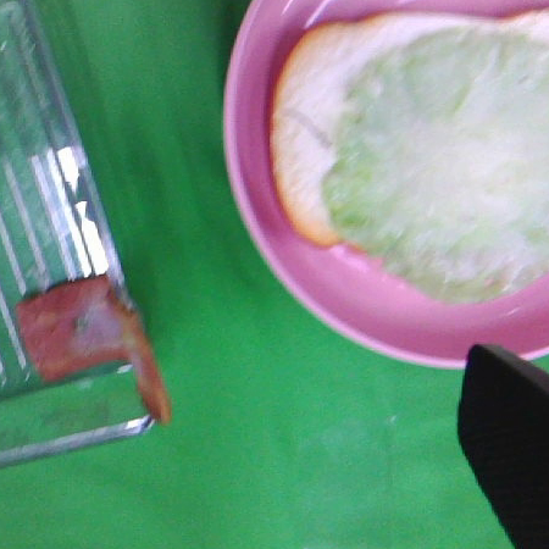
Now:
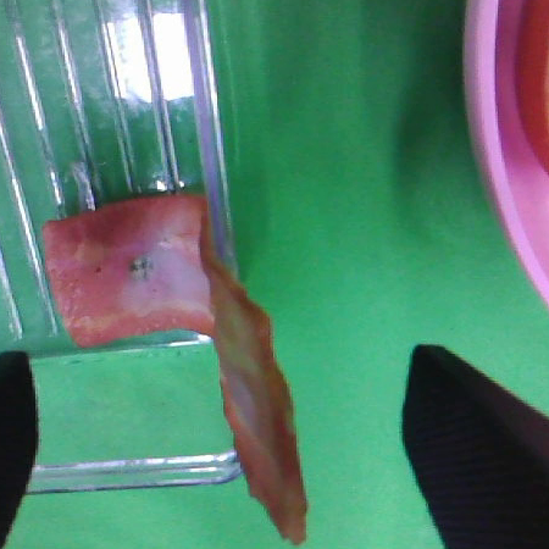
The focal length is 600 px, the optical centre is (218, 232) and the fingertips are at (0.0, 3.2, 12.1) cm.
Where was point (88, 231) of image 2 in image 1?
[44, 306]
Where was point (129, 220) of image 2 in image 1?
[69, 295]
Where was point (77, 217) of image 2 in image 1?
[36, 298]
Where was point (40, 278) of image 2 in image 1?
[16, 342]
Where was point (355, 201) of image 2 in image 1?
[206, 267]
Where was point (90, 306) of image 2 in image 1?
[51, 354]
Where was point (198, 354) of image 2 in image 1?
[123, 374]
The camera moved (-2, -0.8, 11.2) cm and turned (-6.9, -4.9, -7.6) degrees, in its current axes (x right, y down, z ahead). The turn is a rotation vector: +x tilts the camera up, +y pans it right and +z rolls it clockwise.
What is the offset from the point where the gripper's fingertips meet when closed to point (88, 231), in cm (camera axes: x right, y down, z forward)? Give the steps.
In image 1: (44, 306)
Lens distortion: small, but the point shifts too little to triangulate reliably
Estimated depth ~ 16.6 cm
Right of the camera = (x - centre x) * depth / focal length = (88 - 218) * 16.6 / 600 = -3.6 cm
Down from the camera = (y - centre y) * depth / focal length = (231 - 232) * 16.6 / 600 = 0.0 cm
Offset = (right, down, depth) - fingertips = (-3.6, 0.0, 16.6) - (0.0, 3.2, 12.1) = (-3.6, -3.2, 4.5) cm
Between the fingers? no
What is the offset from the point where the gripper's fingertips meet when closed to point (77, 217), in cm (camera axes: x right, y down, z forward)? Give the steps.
In image 1: (36, 298)
Lens distortion: small, but the point shifts too little to triangulate reliably
Estimated depth ~ 16.5 cm
Right of the camera = (x - centre x) * depth / focal length = (77 - 218) * 16.5 / 600 = -3.9 cm
Down from the camera = (y - centre y) * depth / focal length = (217 - 232) * 16.5 / 600 = -0.4 cm
Offset = (right, down, depth) - fingertips = (-3.9, -0.4, 16.5) - (0.0, 3.2, 12.1) = (-3.9, -3.6, 4.4) cm
Between the fingers? no
